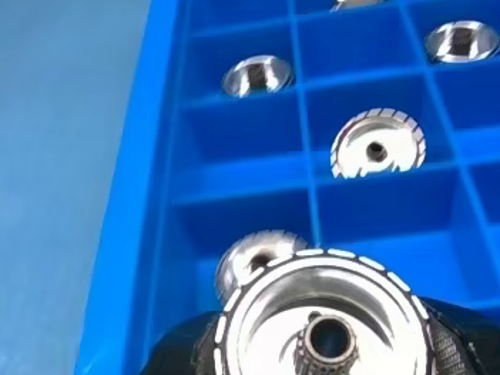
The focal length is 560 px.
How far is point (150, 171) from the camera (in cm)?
18.8
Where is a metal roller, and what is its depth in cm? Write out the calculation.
Location: (325, 358)
Opposite edges: (215, 359), (432, 359)
Size in pixels = 432 - 215 = 217 px
True size ≈ 3.5 cm
Distance from the camera = focal length · true size / size in pixels = 560 · 3.5 / 217 = 9.0 cm
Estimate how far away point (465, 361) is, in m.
0.078
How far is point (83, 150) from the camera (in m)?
0.291
